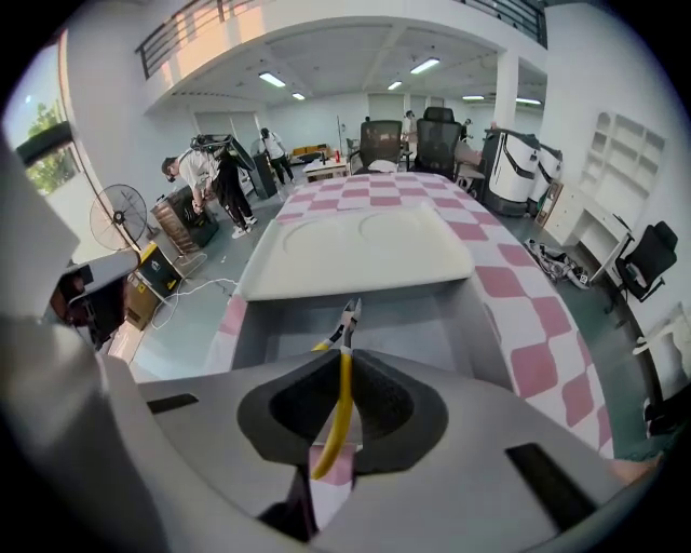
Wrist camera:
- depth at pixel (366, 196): 451 millimetres.
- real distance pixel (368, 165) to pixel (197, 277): 2415 millimetres.
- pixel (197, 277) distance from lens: 1519 millimetres.
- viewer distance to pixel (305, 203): 464 millimetres.
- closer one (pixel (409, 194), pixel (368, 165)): Pixel (409, 194).
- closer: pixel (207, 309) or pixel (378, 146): Pixel (207, 309).
